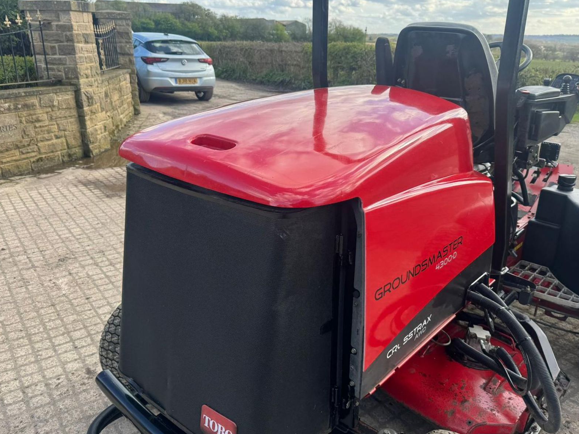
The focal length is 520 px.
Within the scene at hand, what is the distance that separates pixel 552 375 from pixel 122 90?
911 cm

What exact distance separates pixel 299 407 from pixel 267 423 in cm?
12

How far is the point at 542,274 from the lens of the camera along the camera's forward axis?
3227 millimetres

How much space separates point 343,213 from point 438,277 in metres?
0.66

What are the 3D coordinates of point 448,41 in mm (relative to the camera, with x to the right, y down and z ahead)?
(810, -896, 2609)

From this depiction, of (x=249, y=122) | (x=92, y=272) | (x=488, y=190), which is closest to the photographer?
(x=249, y=122)

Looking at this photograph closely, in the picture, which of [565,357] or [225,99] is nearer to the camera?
[565,357]

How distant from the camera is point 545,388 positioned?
2.07m

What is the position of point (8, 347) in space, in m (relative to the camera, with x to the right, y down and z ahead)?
(-1.79, 0.83, 3.38)

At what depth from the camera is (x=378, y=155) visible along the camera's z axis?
5.38 ft

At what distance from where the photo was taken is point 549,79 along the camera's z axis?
4.21 m

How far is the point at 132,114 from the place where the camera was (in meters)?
10.6

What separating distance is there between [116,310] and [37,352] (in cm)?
100

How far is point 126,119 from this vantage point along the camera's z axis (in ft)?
32.8

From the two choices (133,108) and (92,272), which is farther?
(133,108)

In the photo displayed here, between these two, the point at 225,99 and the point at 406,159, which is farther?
the point at 225,99

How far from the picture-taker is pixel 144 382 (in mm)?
2043

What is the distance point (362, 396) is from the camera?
176 centimetres

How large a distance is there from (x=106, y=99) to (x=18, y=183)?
234 centimetres

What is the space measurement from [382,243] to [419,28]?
1.56 m

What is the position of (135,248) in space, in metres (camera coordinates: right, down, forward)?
(-0.58, 0.12, 1.99)

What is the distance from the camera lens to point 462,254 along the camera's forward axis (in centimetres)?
218

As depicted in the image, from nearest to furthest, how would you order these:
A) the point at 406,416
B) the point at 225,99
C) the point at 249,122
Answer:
the point at 249,122 < the point at 406,416 < the point at 225,99
